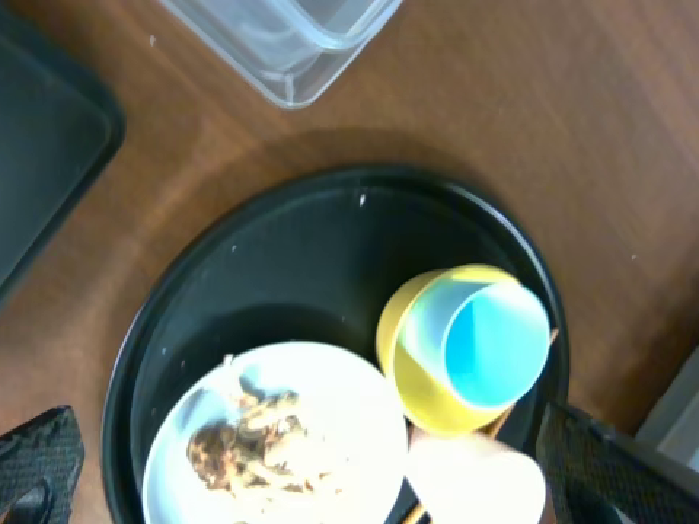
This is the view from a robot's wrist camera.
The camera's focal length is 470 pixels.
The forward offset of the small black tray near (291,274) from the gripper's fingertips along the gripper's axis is 21.8 cm.
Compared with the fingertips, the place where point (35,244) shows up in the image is higher.
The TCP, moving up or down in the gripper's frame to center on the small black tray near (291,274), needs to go 7.7 cm down.
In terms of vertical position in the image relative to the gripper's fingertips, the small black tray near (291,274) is further up.
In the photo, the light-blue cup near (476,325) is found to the right of the gripper.
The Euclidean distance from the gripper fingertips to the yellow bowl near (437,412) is 25.5 cm.
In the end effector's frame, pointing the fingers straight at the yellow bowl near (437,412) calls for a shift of 8.4 cm right and 16.4 cm down.
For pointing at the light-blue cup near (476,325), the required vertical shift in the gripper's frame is down.
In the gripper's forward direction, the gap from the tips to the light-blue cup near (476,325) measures 21.1 cm.
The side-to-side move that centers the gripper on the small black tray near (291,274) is 1.7 cm left.
